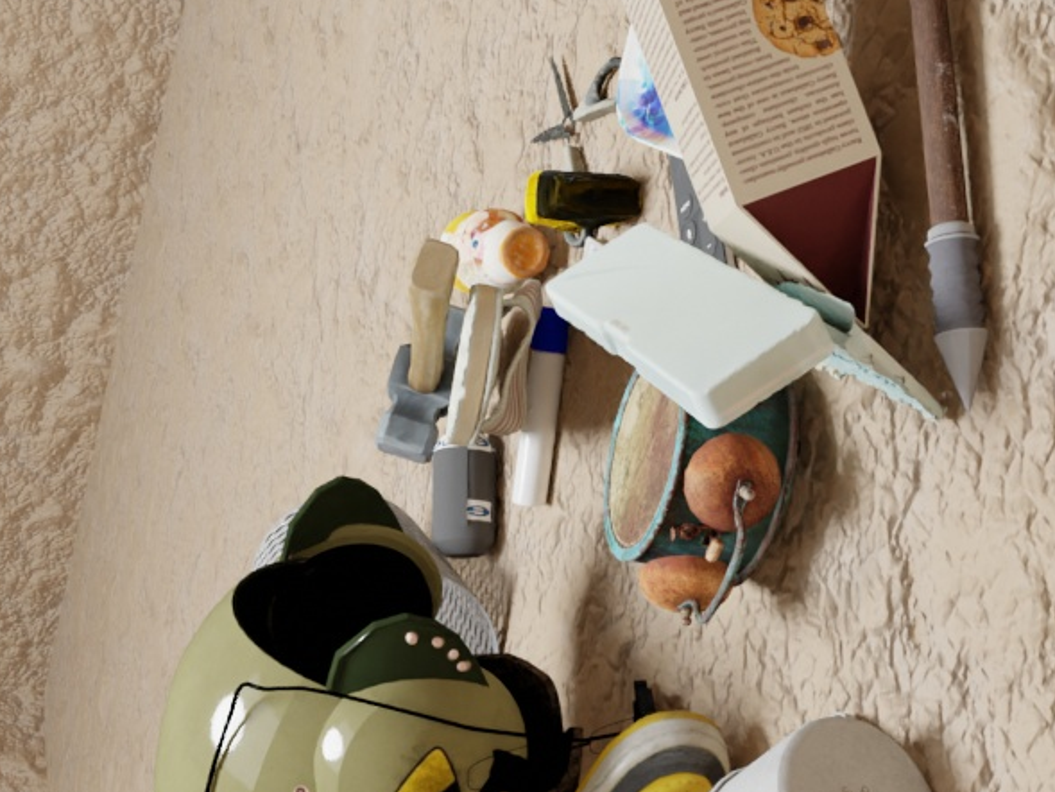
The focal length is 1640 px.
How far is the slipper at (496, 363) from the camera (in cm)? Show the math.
Edges: (502, 289), (467, 445)
Physical size across the line of sight ≈ 10.6 cm
Size in pixels = √((502 − 467)² + (445 − 289)²) = 160 px
Depth = focal length × physical size / size in pixels = 1640 × 10.6 / 160 = 108.7 cm
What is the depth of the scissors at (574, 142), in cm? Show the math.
Edges: (607, 58), (590, 241)
Physical size across the line of sight ≈ 12.5 cm
Size in pixels = √((607 − 590)² + (241 − 58)²) = 184 px
Depth = focal length × physical size / size in pixels = 1640 × 12.5 / 184 = 111.4 cm
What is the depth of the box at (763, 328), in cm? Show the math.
Edges: (564, 270), (942, 416)
Physical size across the line of sight ≈ 19.0 cm
Size in pixels = √((942 − 564)² + (416 − 270)²) = 405 px
Depth = focal length × physical size / size in pixels = 1640 × 19.0 / 405 = 76.9 cm
